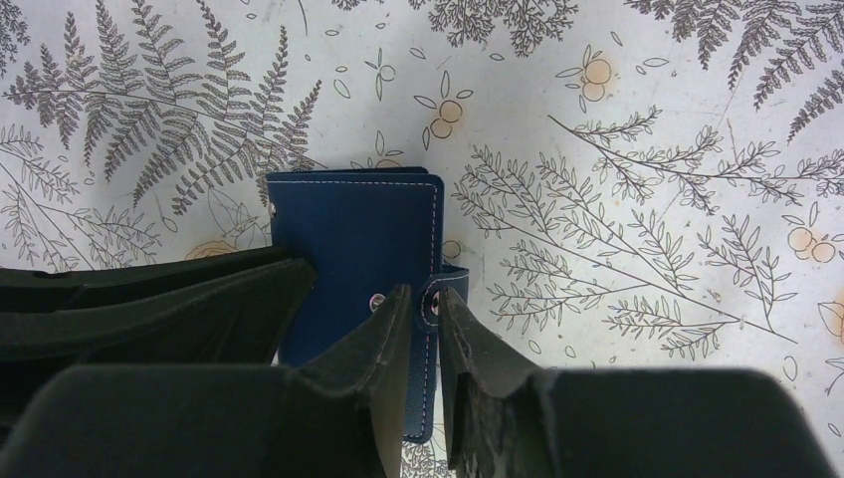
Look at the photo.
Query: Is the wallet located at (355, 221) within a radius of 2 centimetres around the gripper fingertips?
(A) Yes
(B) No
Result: (B) No
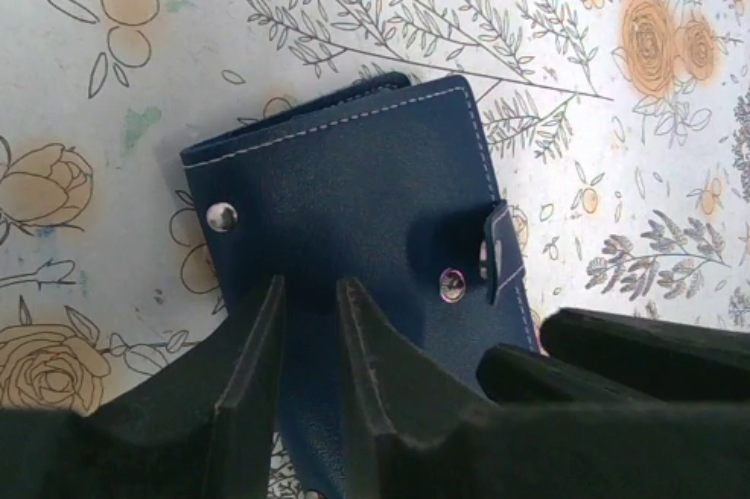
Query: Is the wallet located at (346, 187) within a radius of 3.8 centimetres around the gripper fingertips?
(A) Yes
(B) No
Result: (A) Yes
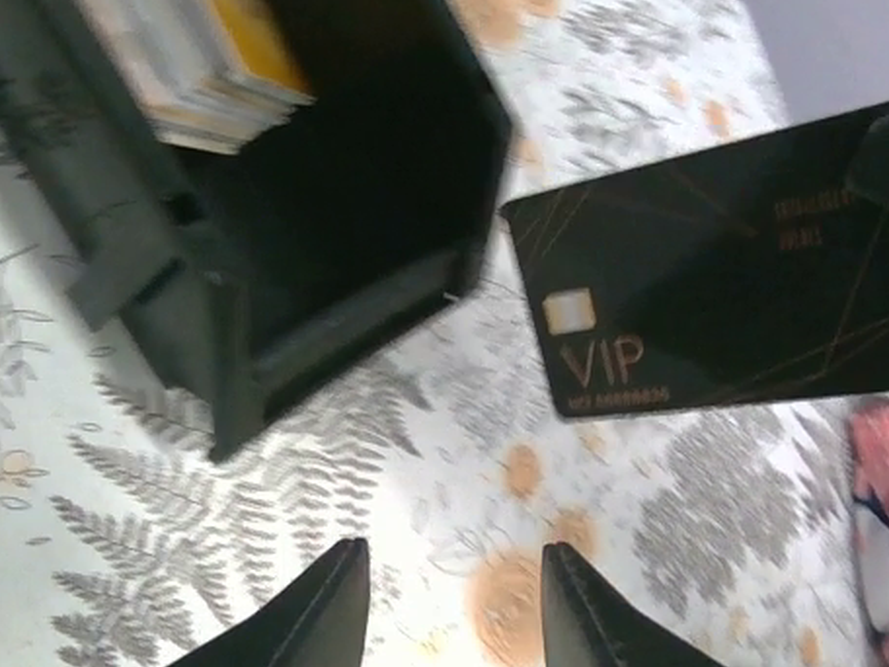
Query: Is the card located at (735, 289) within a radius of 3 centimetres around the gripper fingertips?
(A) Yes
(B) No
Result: (B) No
